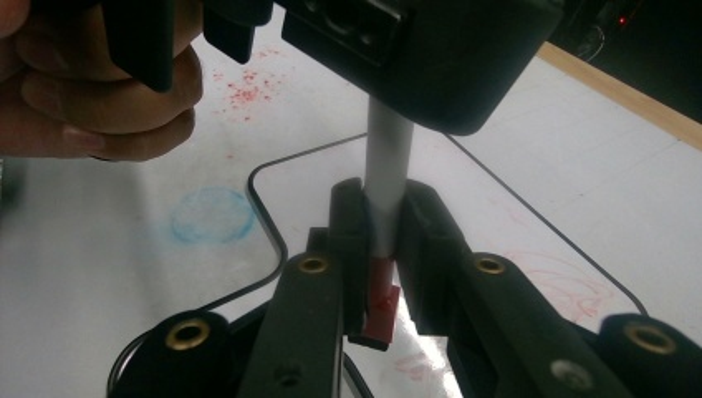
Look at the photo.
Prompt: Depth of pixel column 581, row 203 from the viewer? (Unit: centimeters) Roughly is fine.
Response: Approximately 26 cm.

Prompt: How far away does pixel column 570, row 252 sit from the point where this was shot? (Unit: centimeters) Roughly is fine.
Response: I'd estimate 22 cm.

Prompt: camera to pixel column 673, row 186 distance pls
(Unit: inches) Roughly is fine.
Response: I'd say 11 in.

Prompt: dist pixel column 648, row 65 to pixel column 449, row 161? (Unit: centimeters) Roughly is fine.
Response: Close to 167 cm.

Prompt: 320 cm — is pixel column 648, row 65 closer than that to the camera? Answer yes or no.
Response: yes

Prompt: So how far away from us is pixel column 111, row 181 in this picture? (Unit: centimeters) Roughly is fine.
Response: Somewhere near 23 cm.

